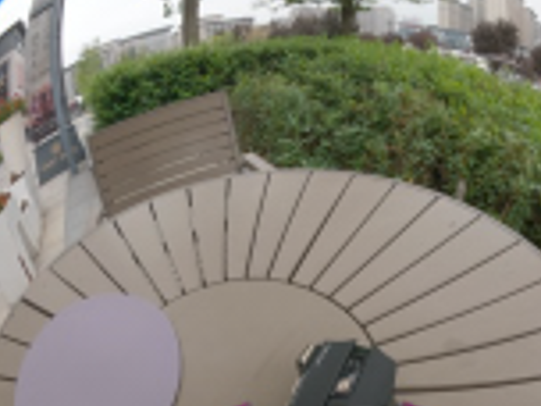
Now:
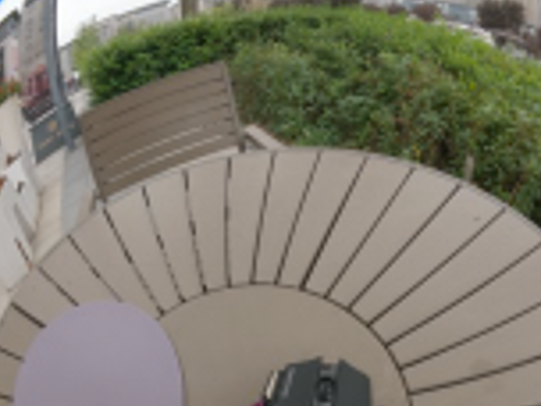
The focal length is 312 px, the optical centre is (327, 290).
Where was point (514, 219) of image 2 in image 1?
[489, 224]
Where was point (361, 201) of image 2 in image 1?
[346, 210]
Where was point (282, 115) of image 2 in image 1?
[280, 146]
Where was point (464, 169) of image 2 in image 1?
[456, 193]
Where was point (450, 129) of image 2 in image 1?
[441, 155]
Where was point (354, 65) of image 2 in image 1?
[349, 96]
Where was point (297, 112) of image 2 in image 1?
[294, 143]
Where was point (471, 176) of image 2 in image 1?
[463, 200]
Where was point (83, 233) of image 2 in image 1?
[93, 240]
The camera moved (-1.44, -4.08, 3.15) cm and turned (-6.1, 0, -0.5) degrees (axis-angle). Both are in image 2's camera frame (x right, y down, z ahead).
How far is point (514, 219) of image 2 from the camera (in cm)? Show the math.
In image 1: (489, 224)
Lens distortion: too large to triangulate
Depth by eye ≈ 35.2 cm
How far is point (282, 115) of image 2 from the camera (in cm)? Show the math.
In image 1: (280, 146)
Lens distortion: too large to triangulate
Depth by eye ≈ 200.5 cm
